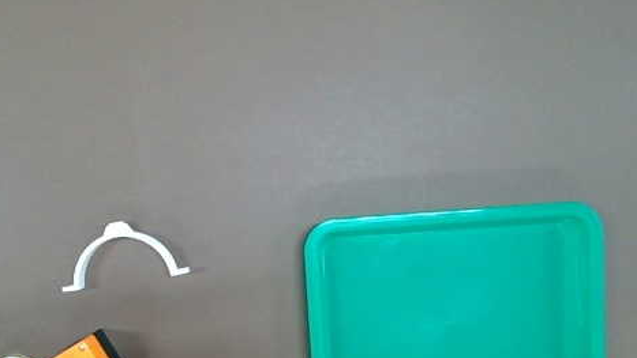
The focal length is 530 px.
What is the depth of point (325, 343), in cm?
61.3
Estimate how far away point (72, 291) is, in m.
0.639
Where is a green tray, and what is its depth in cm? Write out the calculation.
Position in the image: (456, 320)
Endpoints: (310, 332), (603, 313)
Span in the image = √((603 - 310)² + (332 - 313)²) = 294 px
True span ≈ 32.7 cm
Distance from the camera = focal length × true span / span in the image = 530 × 32.7 / 294 = 58.9 cm
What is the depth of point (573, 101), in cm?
59.6
